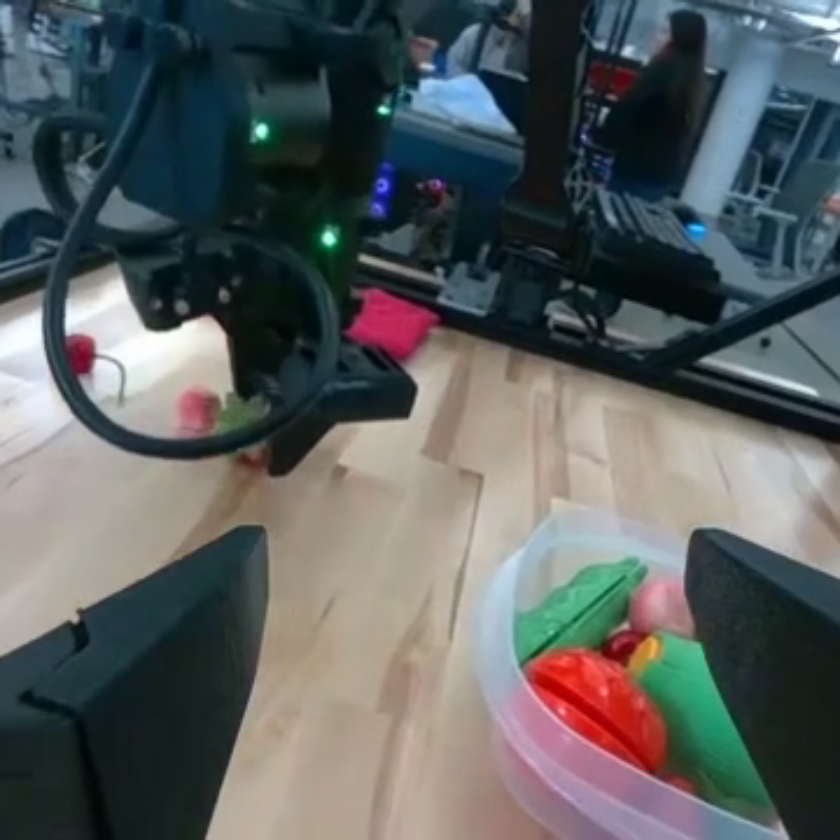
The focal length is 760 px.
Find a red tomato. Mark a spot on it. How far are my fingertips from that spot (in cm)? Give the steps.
Where the fingertips would meet: at (482, 560), depth ≈ 11.0 cm
Red tomato: at (600, 703), depth ≈ 26.6 cm
Ahead = object depth - fingertip depth = 26.6 - 11.0 = 15.6 cm
Right of the fingertips ≈ 5.6 cm
Down from the fingertips ≈ 7.8 cm
Straight-line distance = √(ahead² + right² + down²) = √(15.6² + 5.6² + 7.8²) = 18.3 cm
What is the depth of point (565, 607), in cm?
33.7
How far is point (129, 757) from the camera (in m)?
0.064
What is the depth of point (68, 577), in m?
0.316
